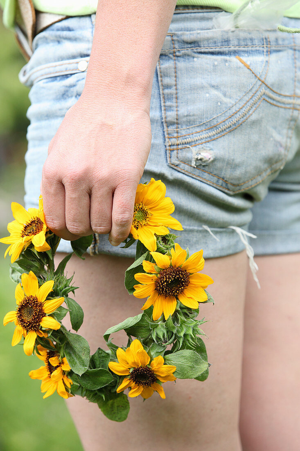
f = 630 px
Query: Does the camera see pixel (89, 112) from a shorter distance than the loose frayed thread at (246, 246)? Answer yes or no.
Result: yes
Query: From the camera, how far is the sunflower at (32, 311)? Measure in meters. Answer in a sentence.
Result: The sunflower at (32, 311) lies at roughly 0.473 meters from the camera.
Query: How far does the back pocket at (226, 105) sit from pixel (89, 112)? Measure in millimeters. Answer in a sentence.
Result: As the crow flies, pixel (89, 112) to the back pocket at (226, 105) is 123 millimeters.
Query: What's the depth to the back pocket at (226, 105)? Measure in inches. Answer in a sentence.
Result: In camera coordinates, the back pocket at (226, 105) has a depth of 20.4 inches.
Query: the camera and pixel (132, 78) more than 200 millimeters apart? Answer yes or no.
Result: yes
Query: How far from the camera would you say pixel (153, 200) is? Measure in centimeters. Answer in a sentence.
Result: Pixel (153, 200) sits 48.5 centimeters from the camera.
